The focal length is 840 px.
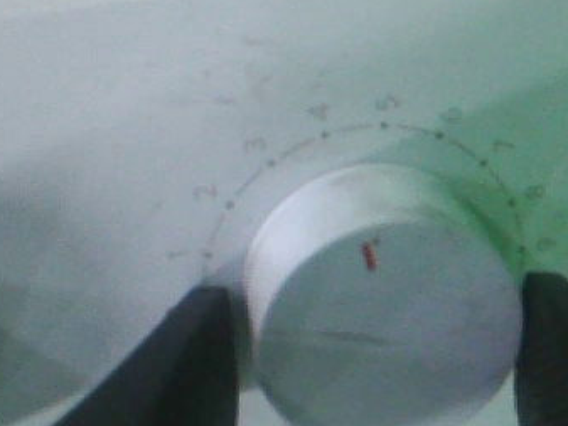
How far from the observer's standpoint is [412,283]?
0.351 ft

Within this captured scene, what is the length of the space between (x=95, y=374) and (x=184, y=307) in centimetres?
2.7

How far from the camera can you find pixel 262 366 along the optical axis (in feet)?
0.36

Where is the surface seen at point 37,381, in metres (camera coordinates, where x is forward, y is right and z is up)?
(0.126, -0.034, -0.023)

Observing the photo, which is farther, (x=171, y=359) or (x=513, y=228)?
(x=513, y=228)

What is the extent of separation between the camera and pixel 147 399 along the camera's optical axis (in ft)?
0.29

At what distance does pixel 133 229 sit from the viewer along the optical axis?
0.12 m

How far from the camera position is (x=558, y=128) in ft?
0.38

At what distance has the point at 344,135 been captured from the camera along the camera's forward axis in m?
0.11

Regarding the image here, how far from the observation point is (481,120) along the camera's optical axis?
0.377 feet

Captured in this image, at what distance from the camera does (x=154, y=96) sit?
11.0 centimetres

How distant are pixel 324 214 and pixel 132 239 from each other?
2.8 cm

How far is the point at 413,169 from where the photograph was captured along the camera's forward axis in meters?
0.12

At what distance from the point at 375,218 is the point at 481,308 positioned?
2.0 cm

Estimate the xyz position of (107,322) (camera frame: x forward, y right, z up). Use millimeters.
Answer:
(124, -25, -15)

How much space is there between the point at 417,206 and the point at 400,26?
0.079ft

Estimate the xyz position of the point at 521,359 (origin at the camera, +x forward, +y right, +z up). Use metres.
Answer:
(0.096, 0.027, -0.017)

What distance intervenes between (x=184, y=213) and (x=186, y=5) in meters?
0.03
